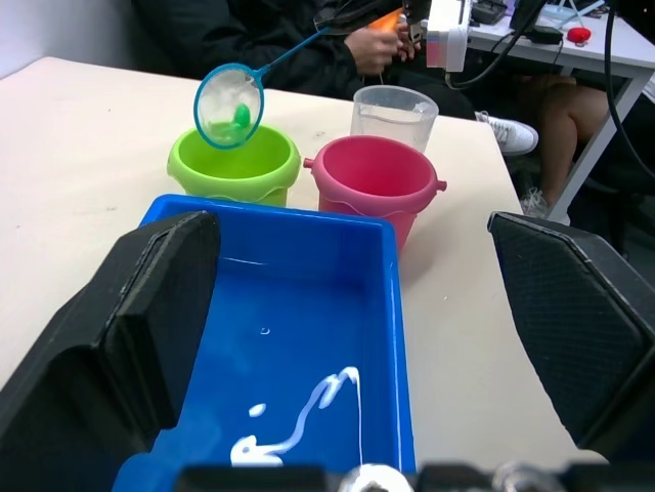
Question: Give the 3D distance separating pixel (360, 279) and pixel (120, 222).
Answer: Straight line: 0.243 m.

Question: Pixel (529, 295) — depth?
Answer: I'd say 0.083 m.

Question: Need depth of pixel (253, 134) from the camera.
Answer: Estimated at 0.379 m.

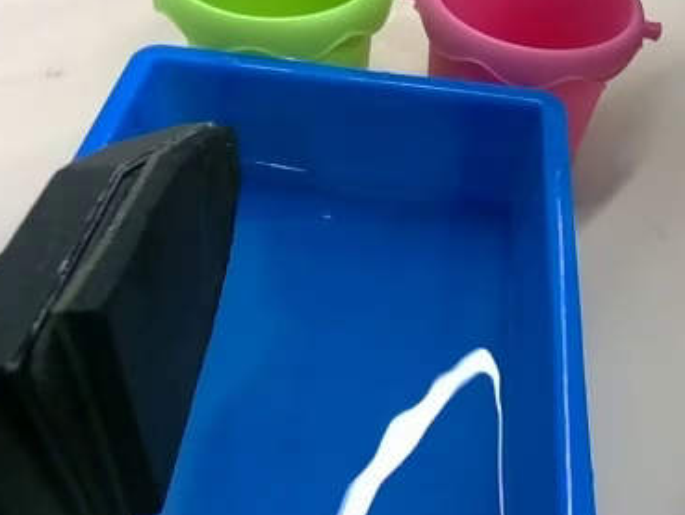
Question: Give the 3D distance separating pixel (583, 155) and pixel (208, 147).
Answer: Straight line: 0.332 m.

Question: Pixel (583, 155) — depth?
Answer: I'd say 0.381 m.

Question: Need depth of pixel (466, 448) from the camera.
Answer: Estimated at 0.265 m.

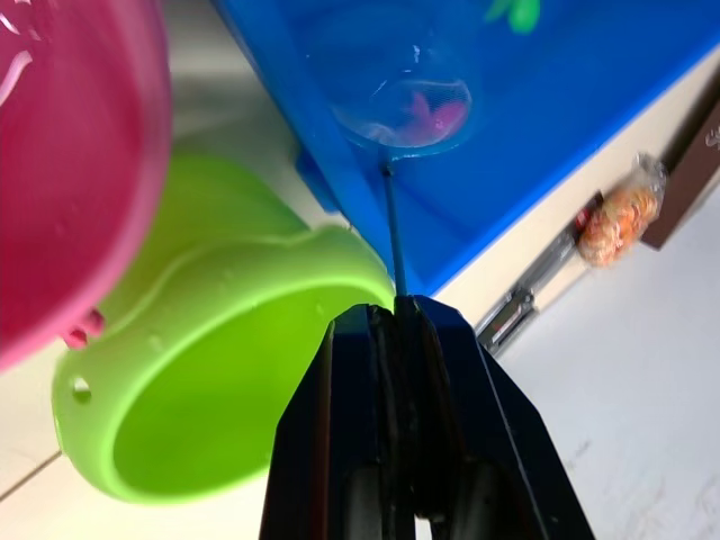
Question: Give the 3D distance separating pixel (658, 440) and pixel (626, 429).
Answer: Straight line: 0.032 m.

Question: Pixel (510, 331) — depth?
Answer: I'd say 0.496 m.

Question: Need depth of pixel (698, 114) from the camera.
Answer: Estimated at 0.472 m.

